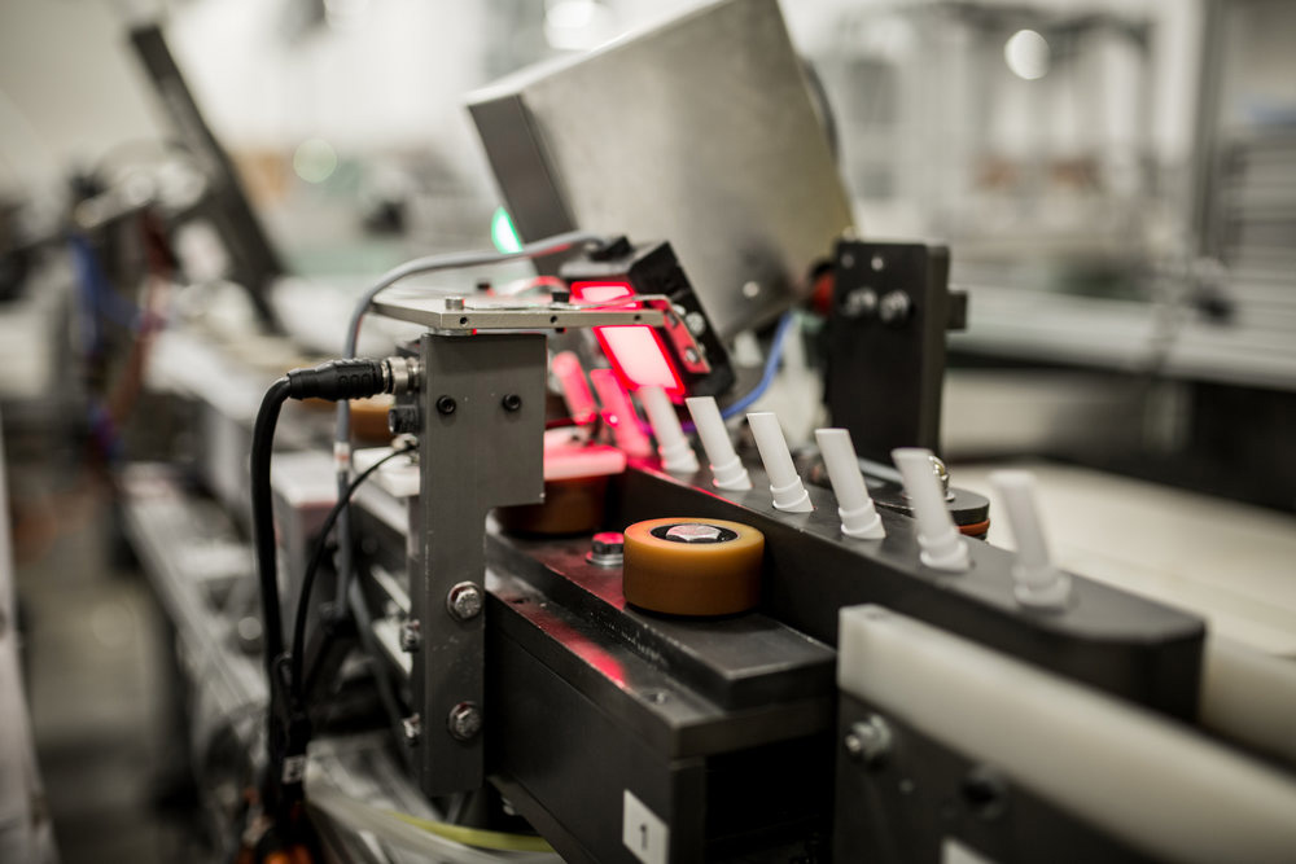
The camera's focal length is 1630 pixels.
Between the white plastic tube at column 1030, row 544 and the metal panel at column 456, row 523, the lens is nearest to the white plastic tube.
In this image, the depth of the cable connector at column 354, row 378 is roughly 22.9 inches.
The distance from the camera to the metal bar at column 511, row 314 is 22.2 inches.
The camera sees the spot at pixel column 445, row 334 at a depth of 22.1 inches.
